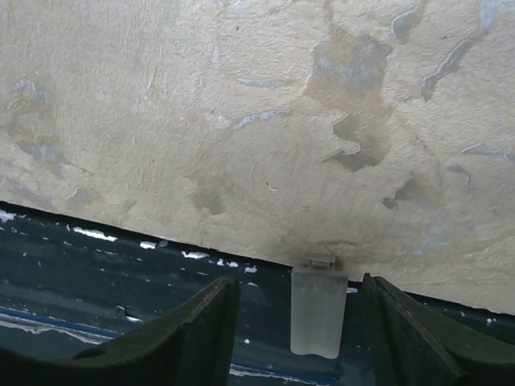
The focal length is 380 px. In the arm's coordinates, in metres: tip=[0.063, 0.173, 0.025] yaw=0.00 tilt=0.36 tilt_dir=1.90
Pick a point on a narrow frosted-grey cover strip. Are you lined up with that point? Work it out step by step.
Narrow frosted-grey cover strip: pixel (317, 308)
Going straight down, the gripper lands at: (305, 262)
Gap right in the image ~ 0.005 m
Gap up in the image ~ -0.023 m
Image right, in the arm's axes = (cos(yaw), sin(yaw)) = (cos(0.00), sin(0.00)) = (1.000, 0.000)
Image up, in the arm's axes = (-sin(yaw), cos(yaw)) = (0.000, 1.000)
Move = gap right * image right + gap up * image up = 0.005 * (1.000, 0.000) + (-0.023) * (0.000, 1.000) = (0.005, -0.023) m
Goal = tip + move = (0.063, 0.173) + (0.005, -0.023) = (0.068, 0.150) m
Length of the move = sqrt(0.005**2 + (-0.023)**2) = 0.024 m
Lined up (within 0.02 m)? 0.024 >= 0.02, so no
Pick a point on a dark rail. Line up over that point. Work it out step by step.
Dark rail: pixel (61, 253)
Going straight down, the gripper lands at: (305, 262)
Gap right in the image ~ -0.113 m
Gap up in the image ~ -0.003 m
Image right, in the arm's axes = (cos(yaw), sin(yaw)) = (cos(0.00), sin(0.00)) = (1.000, 0.000)
Image up, in the arm's axes = (-sin(yaw), cos(yaw)) = (0.000, 1.000)
Move = gap right * image right + gap up * image up = -0.113 * (1.000, 0.000) + (-0.003) * (0.000, 1.000) = (-0.113, -0.003) m
Goal = tip + move = (0.063, 0.173) + (-0.113, -0.003) = (-0.050, 0.170) m
Length of the move = sqrt((-0.113)**2 + (-0.003)**2) = 0.113 m
Already lined up (within 0.02 m)? 0.113 >= 0.02, so no
